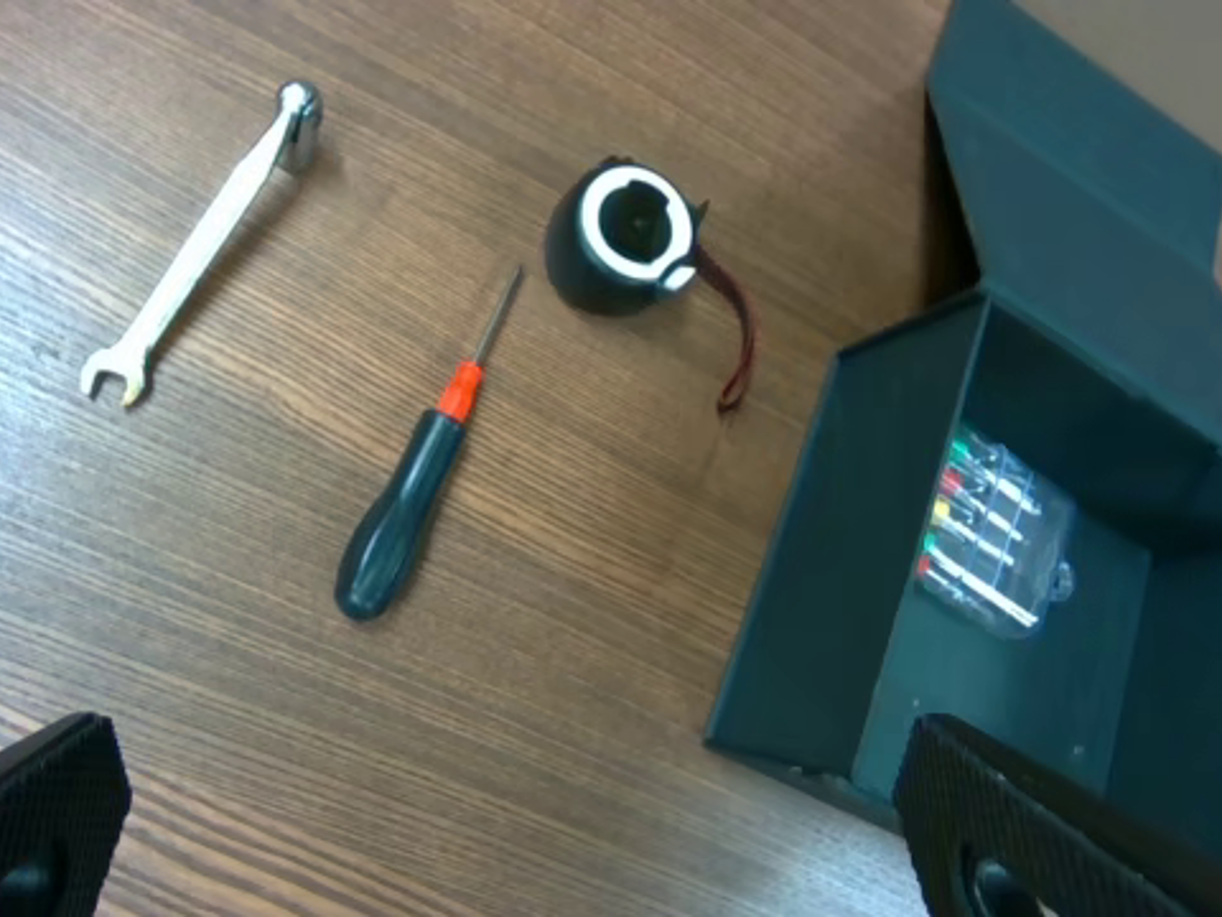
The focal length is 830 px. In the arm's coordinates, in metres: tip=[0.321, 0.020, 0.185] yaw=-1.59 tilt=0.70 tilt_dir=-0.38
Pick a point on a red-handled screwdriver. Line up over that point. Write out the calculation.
Red-handled screwdriver: at (383, 548)
Going straight down, the gripper lands at: (349, 664)
Offset right in the image ≈ 0.008 m
Offset up in the image ≈ 0.039 m
Image right, in the arm's axes = (cos(yaw), sin(yaw)) = (cos(-1.59), sin(-1.59)) = (-0.019, -1.000)
Image up, in the arm's axes = (-sin(yaw), cos(yaw)) = (1.000, -0.019)
Move = offset right × image right + offset up × image up = 0.008 × (-0.019, -1.000) + 0.039 × (1.000, -0.019) = (0.039, -0.009) m
Goal = tip + move = (0.321, 0.020) + (0.039, -0.009) = (0.360, 0.011) m
Distance to move = √(0.039² + (-0.009)²) = 0.040 m
Lined up to begin with (within 0.02 m)? 0.040 ≥ 0.02, so no
